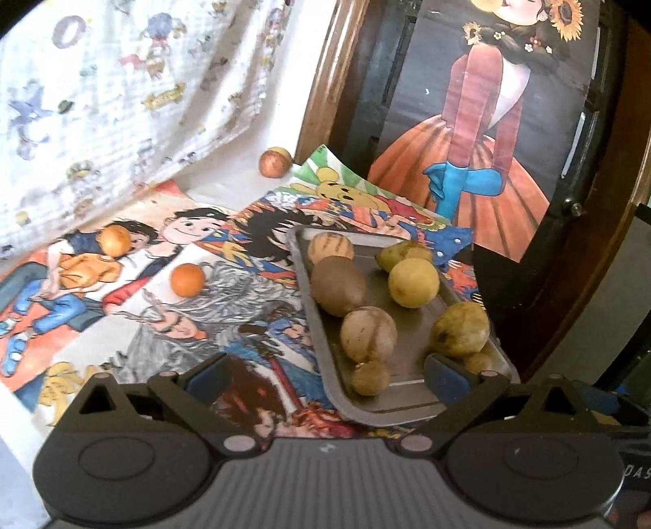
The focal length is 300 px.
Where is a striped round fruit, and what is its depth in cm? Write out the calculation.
Pixel: (368, 334)
Edges: (339, 336), (396, 334)
Size in pixels = √((396 - 339)² + (336 - 334)²) = 57 px
Actual size ≈ 4.6 cm
Depth = focal length × actual size / size in pixels = 300 × 4.6 / 57 = 24.2 cm
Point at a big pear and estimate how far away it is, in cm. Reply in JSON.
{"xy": [460, 328], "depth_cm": 25.1}
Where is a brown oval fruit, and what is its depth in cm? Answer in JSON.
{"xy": [338, 285], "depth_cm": 27.0}
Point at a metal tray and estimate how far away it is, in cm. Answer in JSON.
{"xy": [407, 393], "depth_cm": 22.6}
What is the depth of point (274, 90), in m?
0.59
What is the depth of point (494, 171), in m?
0.79
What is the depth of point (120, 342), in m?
0.18
